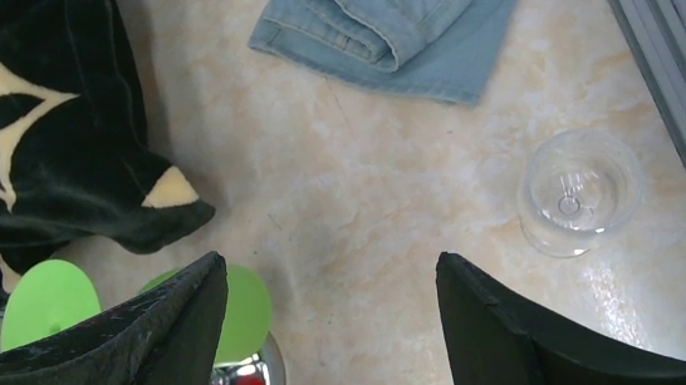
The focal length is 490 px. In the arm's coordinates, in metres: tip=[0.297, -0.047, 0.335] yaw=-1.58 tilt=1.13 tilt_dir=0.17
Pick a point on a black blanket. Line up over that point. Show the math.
Black blanket: at (49, 162)
Going straight down, the gripper lands at: (460, 292)
Gap right in the picture ≈ -0.322 m
Gap up in the picture ≈ 0.105 m
Picture right, in the arm's axes = (cos(yaw), sin(yaw)) = (cos(-1.58), sin(-1.58)) = (-0.009, -1.000)
Picture up, in the arm's axes = (-sin(yaw), cos(yaw)) = (1.000, -0.009)
Move = gap right × picture right + gap up × picture up = -0.322 × (-0.009, -1.000) + 0.105 × (1.000, -0.009) = (0.108, 0.321) m
Target = tip + move = (0.297, -0.047) + (0.108, 0.321) = (0.405, 0.274) m
Length of the move = √(0.108² + 0.321²) = 0.339 m
Lined up before moving (within 0.02 m)? 0.339 ≥ 0.02, so no
